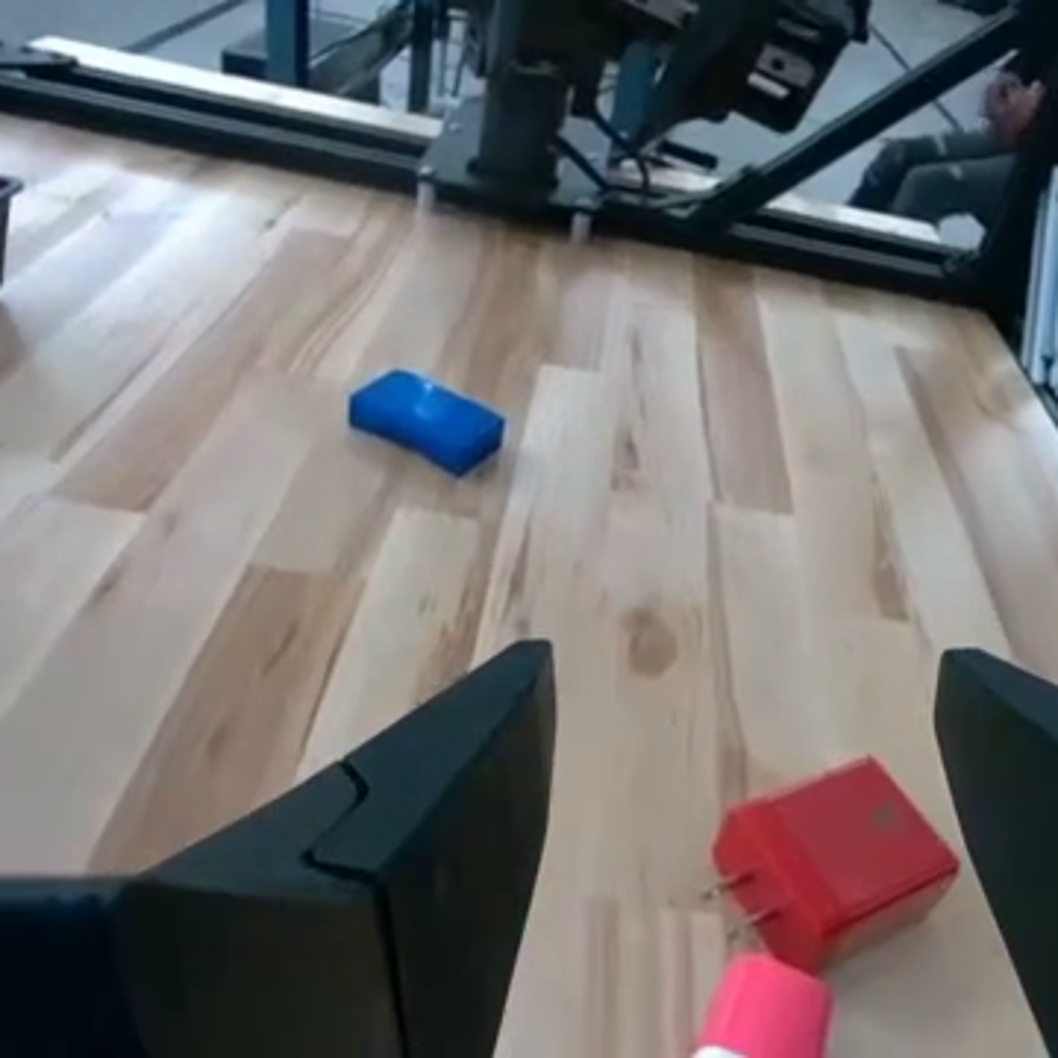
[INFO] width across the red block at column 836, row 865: 6 cm
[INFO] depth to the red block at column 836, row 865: 27 cm
